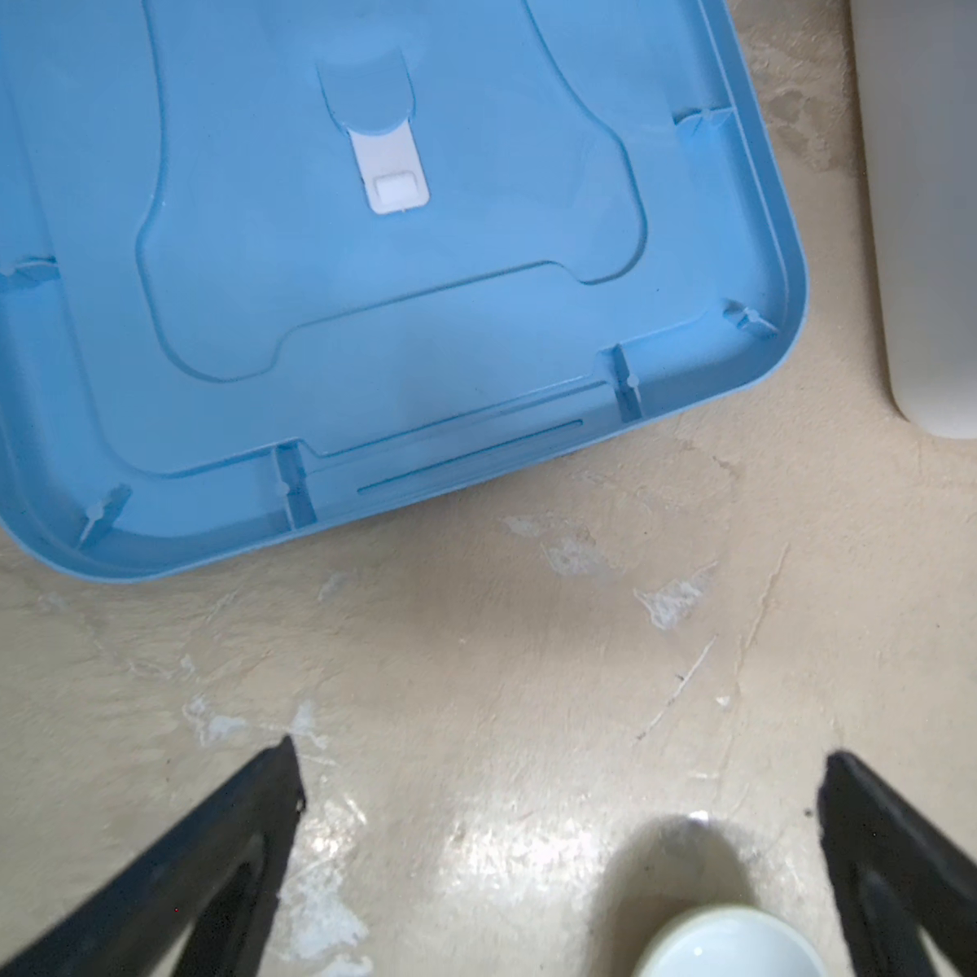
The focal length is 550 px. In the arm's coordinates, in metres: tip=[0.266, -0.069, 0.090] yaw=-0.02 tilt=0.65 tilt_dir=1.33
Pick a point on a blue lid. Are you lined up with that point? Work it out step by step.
Blue lid: pixel (330, 256)
Going straight down, the gripper lands at: (512, 690)
Error right in the picture ≈ -0.058 m
Error up in the picture ≈ 0.125 m
Picture right, in the arm's axes = (cos(yaw), sin(yaw)) = (cos(-0.02), sin(-0.02)) = (1.000, -0.020)
Picture up, in the arm's axes = (-sin(yaw), cos(yaw)) = (0.020, 1.000)
Move = error right · picture right + error up · picture up = -0.058 · (1.000, -0.020) + 0.125 · (0.020, 1.000) = (-0.056, 0.126) m
Target = tip + move = (0.266, -0.069) + (-0.056, 0.126) = (0.210, 0.057) m
Length of the move = √((-0.056)² + 0.126²) = 0.138 m
Lined up (within 0.02 m)? 0.138 ≥ 0.02, so no
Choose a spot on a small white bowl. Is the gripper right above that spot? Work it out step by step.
Small white bowl: pixel (716, 941)
Going straight down, the gripper lands at: (512, 690)
Error right in the picture ≈ 0.057 m
Error up in the picture ≈ -0.063 m
Picture right, in the arm's axes = (cos(yaw), sin(yaw)) = (cos(-0.02), sin(-0.02)) = (1.000, -0.020)
Picture up, in the arm's axes = (-sin(yaw), cos(yaw)) = (0.020, 1.000)
Move = error right · picture right + error up · picture up = 0.057 · (1.000, -0.020) + (-0.063) · (0.020, 1.000) = (0.056, -0.064) m
Target = tip + move = (0.266, -0.069) + (0.056, -0.064) = (0.322, -0.133) m
Length of the move = √(0.056² + (-0.064)²) = 0.085 m
Lined up (within 0.02 m)? 0.085 ≥ 0.02, so no
